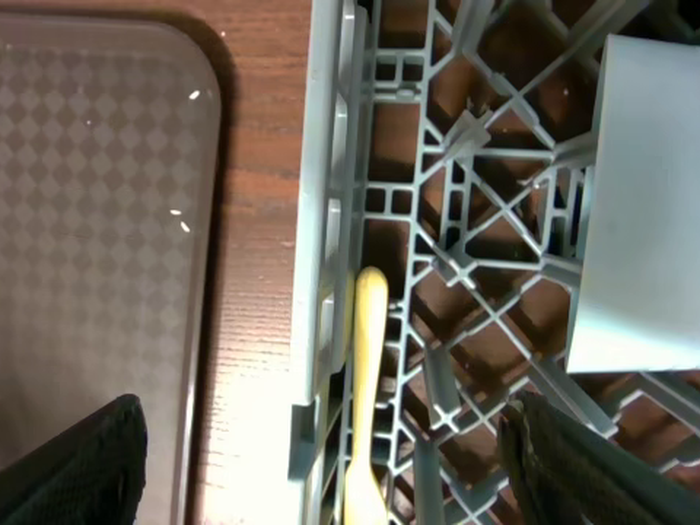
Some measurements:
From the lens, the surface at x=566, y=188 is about 237 millimetres away.
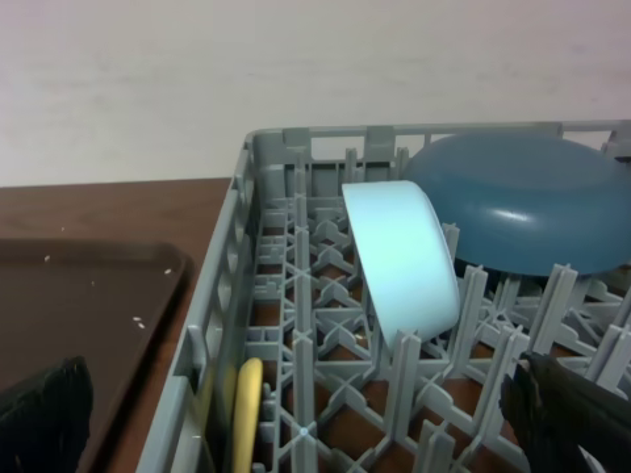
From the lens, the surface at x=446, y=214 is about 329 millimetres away.
